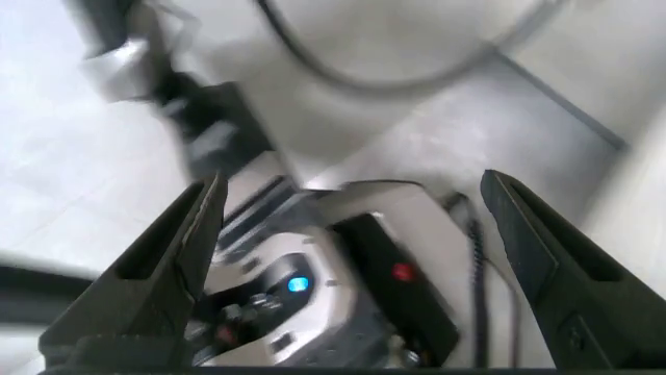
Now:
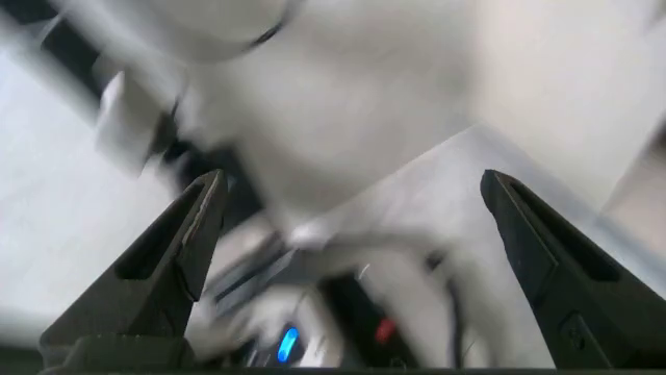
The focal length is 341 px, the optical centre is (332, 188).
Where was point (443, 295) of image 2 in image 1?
[462, 237]
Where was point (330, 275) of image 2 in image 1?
[343, 216]
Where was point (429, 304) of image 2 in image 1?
[447, 246]
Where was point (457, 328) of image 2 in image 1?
[475, 269]
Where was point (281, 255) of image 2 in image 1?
[293, 194]
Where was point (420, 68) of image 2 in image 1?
out of view
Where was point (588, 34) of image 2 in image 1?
out of view
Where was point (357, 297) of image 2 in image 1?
[373, 240]
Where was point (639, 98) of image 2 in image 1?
out of view
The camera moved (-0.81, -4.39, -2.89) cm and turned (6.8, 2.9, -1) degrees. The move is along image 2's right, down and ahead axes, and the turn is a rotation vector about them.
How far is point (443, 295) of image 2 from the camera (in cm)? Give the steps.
Match in image 1: (462, 237)
Lens distortion: small
Without the rotation = (462, 237) rotated by (-6.8, -2.9, 1) degrees = (444, 280)
Disparity in y = 280 - 295 = -15 px
Pixels from centre = 280 - 188 = 92 px
Depth = (focal length * move down - pixels from centre * move ahead) / disparity = (341 * (-4.39) - 92 * (-2.89)) / (-15) = (-1496.99 - (-265.88)) / (-15) = -1231.11 / (-15) = 82.1 cm
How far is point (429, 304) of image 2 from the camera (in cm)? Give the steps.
Match in image 1: (447, 246)
Lens distortion: small
Without the rotation = (447, 246) rotated by (-6.8, -2.9, 1) degrees = (430, 289)
Disparity in y = 289 - 304 = -15 px
Pixels from centre = 289 - 188 = 101 px
Depth = (focal length * move down - pixels from centre * move ahead) / disparity = (341 * (-4.39) - 101 * (-2.89)) / (-15) = (-1496.99 - (-291.89)) / (-15) = -1205.1 / (-15) = 80.3 cm
